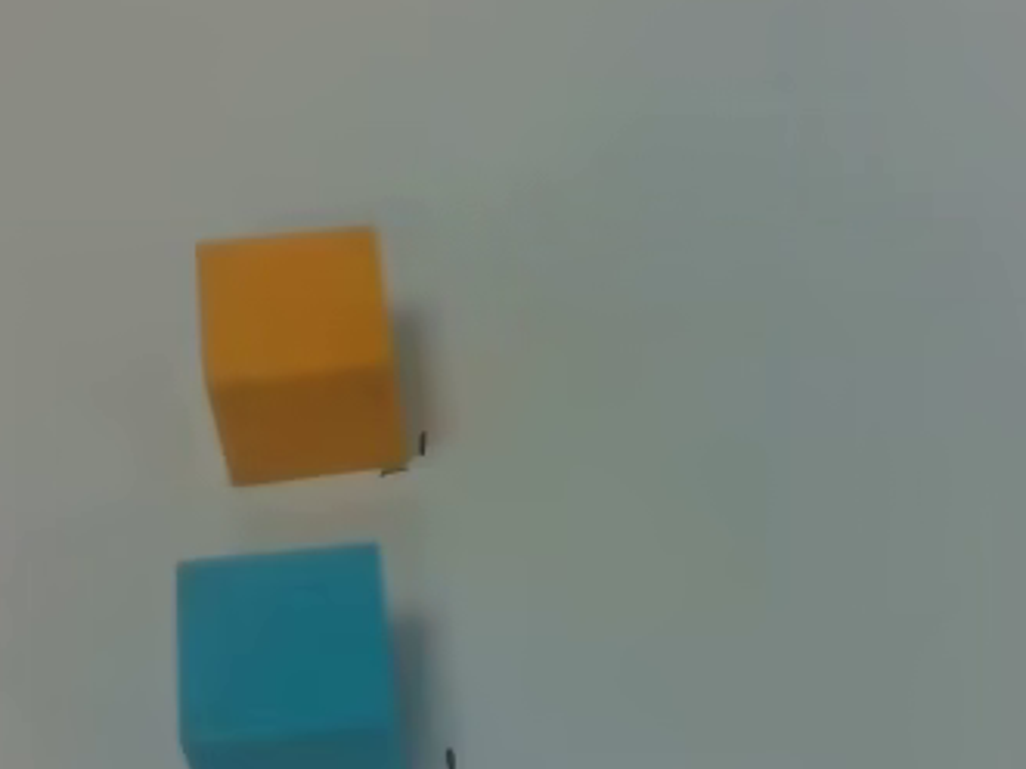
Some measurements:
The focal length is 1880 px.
d(the blue cube at (289, 680), the orange cube at (296, 348)) (m): 0.08
the orange cube at (296, 348) - width (m): 0.04
depth at the blue cube at (289, 680) (m): 0.36
the orange cube at (296, 348) camera distance (m): 0.40
